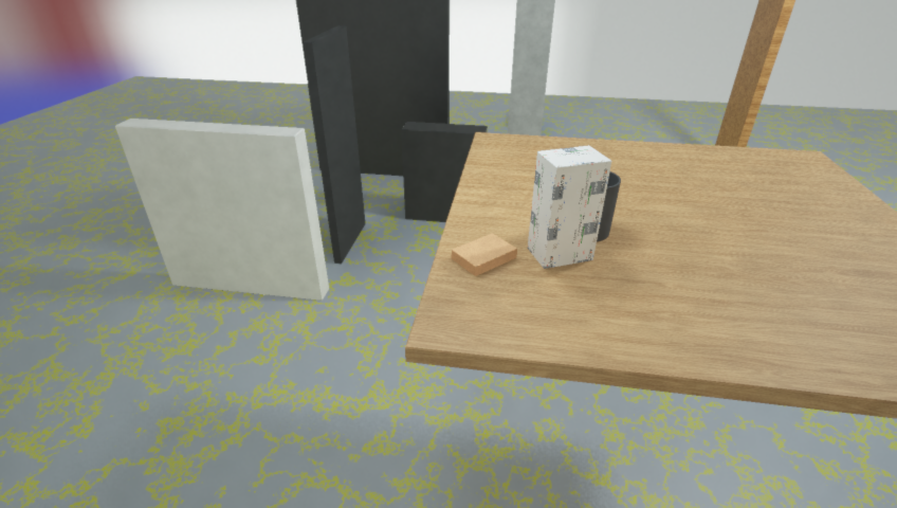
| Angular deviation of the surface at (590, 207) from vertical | 0 deg |
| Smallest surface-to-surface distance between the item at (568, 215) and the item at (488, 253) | 3.2 centimeters |
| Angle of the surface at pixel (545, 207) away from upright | 0 deg |
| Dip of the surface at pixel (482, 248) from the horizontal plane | 0 deg |
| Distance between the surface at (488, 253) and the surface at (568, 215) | 15.1 centimeters |
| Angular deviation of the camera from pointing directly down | 57 deg |
